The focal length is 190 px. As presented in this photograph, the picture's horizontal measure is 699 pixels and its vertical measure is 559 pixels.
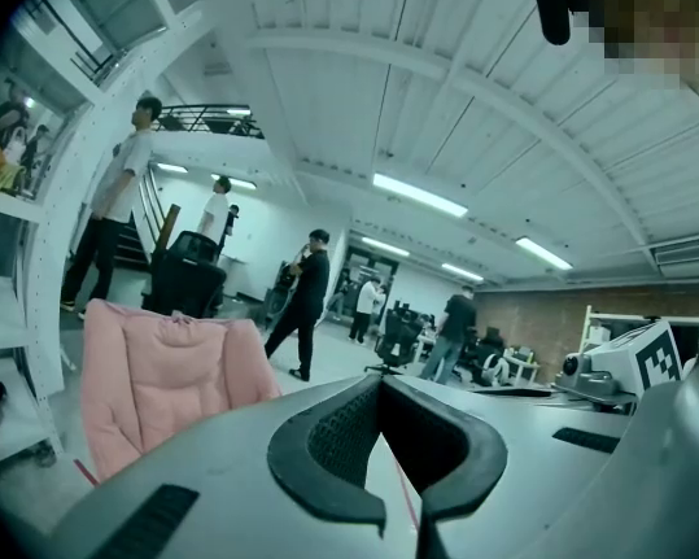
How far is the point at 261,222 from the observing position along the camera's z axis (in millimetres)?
4209

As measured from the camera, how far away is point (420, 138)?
180.9 cm

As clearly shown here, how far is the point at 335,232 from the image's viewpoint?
423.0 cm

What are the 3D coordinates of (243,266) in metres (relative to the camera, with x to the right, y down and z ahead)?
(-2.286, -0.278, 4.008)

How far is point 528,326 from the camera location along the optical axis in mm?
3607

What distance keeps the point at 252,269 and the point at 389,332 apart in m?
3.145

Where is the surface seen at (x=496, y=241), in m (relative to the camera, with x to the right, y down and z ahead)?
(2.571, -0.685, 2.855)

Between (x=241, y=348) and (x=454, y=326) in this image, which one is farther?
(x=454, y=326)

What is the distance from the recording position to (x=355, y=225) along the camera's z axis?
4.879m

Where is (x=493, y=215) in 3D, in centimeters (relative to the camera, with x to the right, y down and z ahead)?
(226.2, -103.7, 253.2)

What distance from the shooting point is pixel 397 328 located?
2641mm

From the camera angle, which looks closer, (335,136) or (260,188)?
(335,136)

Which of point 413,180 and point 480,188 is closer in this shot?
point 480,188

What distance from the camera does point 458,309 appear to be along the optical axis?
271.4 cm

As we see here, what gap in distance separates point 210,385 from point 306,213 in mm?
4125

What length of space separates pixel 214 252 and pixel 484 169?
283.1 centimetres

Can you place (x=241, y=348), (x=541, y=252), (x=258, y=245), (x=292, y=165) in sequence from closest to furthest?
(x=241, y=348) < (x=541, y=252) < (x=292, y=165) < (x=258, y=245)

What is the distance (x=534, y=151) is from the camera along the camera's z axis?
3.984 ft

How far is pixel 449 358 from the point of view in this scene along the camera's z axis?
2.721 metres

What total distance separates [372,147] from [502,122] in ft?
5.050

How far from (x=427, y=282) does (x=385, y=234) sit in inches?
64.27

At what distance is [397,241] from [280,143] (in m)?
3.392

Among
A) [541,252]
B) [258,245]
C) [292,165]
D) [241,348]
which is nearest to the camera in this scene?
[241,348]
